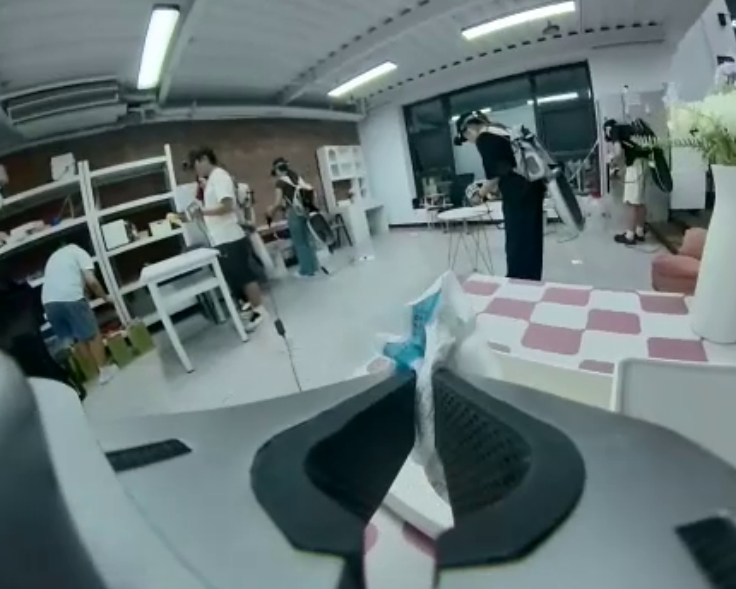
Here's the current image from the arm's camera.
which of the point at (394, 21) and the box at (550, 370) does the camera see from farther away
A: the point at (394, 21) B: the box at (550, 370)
A
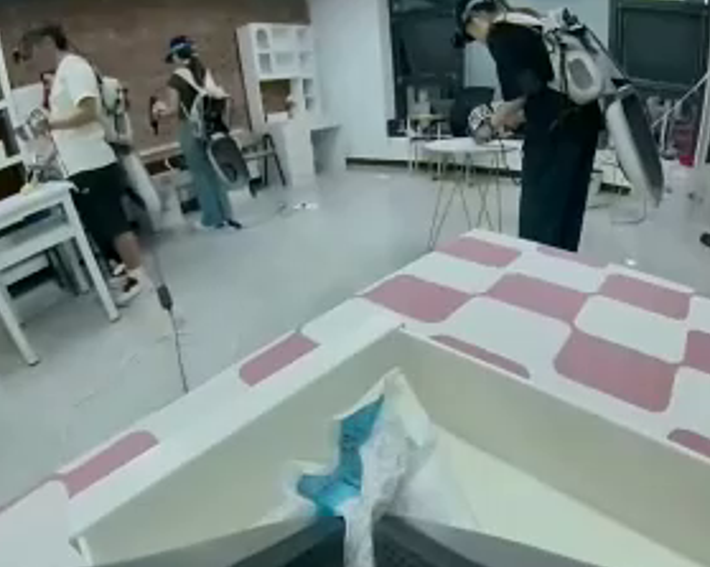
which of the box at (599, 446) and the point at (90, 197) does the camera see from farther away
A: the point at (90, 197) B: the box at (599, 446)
A
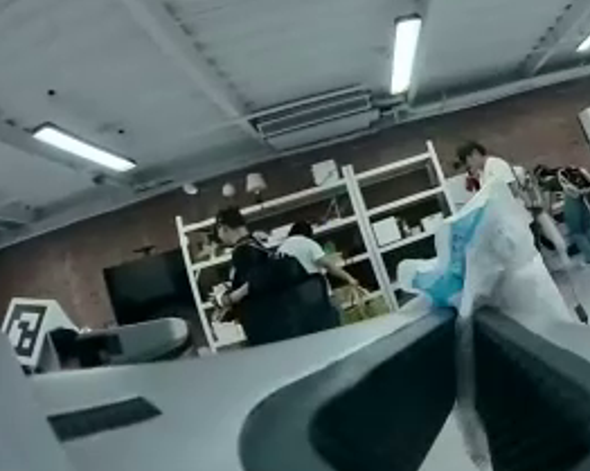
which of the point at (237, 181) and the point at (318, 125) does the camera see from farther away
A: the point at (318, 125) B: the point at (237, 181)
B
